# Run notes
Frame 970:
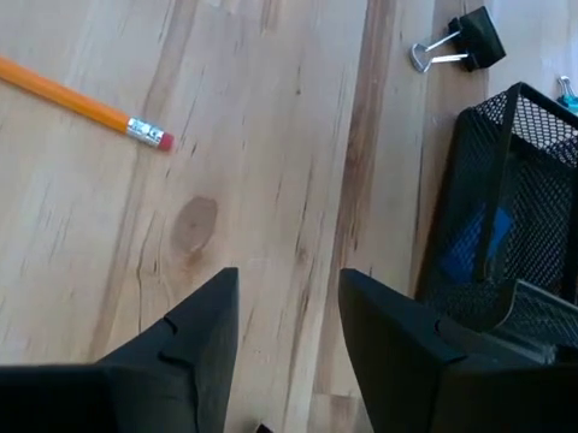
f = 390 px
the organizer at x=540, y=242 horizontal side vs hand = right
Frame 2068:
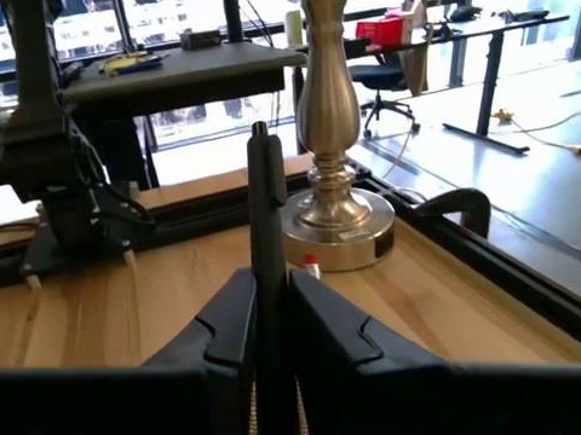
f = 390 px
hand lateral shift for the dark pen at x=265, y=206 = left: 0.2 cm
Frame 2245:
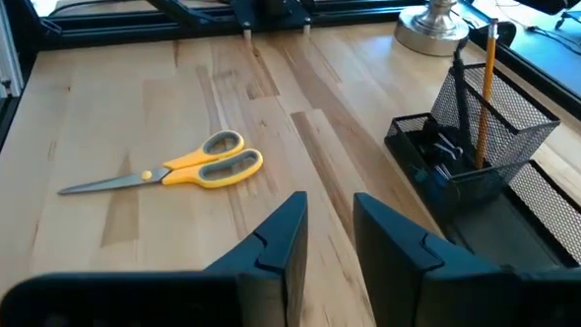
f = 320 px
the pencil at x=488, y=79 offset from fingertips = right: 18.2 cm, up: 0.8 cm, forward: 24.5 cm
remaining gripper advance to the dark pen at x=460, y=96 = 23.6 cm
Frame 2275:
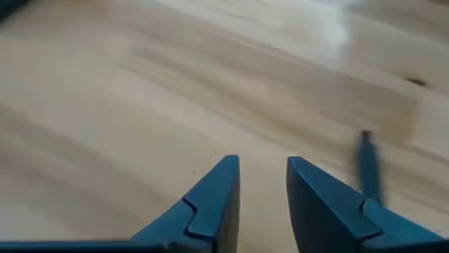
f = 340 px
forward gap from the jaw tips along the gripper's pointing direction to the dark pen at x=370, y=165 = 6.4 cm
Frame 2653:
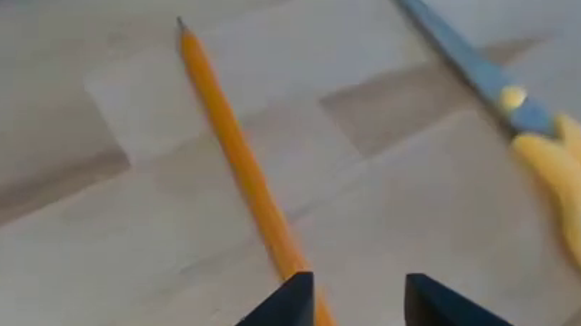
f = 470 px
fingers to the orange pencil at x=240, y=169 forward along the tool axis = 5.4 cm
